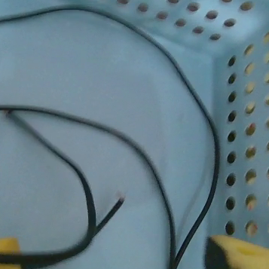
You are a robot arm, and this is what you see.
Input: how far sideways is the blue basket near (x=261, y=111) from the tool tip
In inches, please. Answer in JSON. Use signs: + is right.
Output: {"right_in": 3.6}
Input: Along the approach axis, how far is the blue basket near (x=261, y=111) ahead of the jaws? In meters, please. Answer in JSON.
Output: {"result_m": 0.100}
